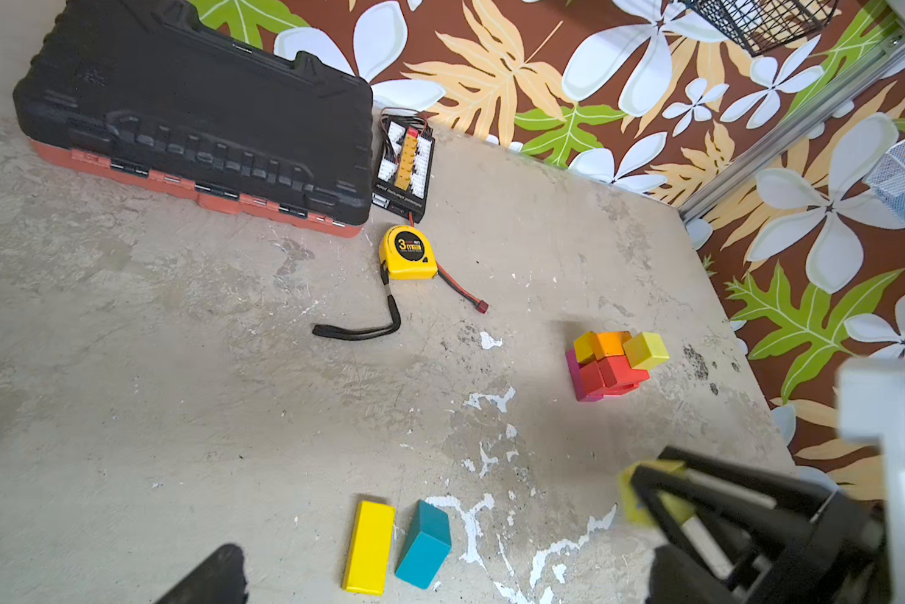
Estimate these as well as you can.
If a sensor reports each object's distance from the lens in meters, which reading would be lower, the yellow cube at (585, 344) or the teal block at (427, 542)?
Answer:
the teal block
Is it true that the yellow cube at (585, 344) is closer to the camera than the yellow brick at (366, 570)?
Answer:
no
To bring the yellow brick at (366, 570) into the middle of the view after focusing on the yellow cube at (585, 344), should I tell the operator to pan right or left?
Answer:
left
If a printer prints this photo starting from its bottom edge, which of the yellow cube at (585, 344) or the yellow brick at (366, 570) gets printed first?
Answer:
the yellow brick
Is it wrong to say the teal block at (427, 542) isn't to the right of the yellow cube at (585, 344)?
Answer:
no
